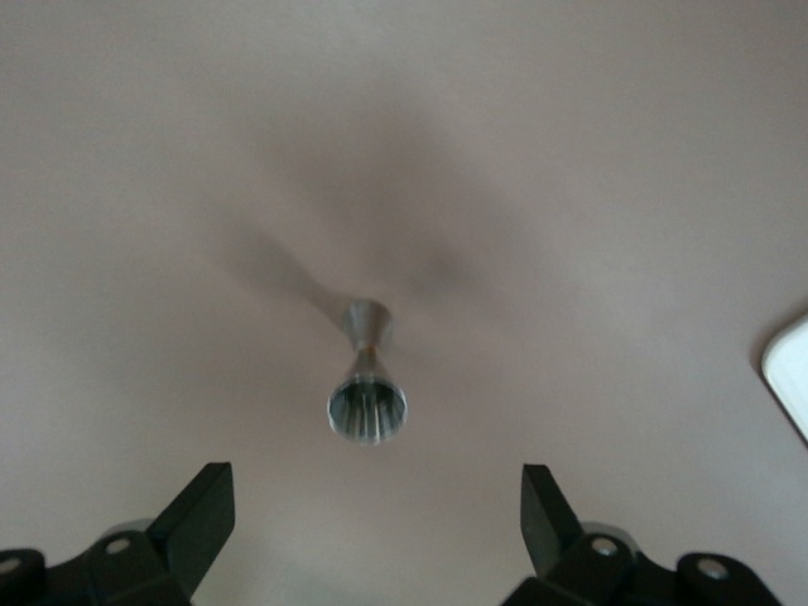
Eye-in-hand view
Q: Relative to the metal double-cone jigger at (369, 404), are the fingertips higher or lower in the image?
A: Lower
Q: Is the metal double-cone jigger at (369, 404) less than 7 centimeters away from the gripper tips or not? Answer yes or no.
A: No
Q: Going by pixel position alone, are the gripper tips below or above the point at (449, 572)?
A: Above
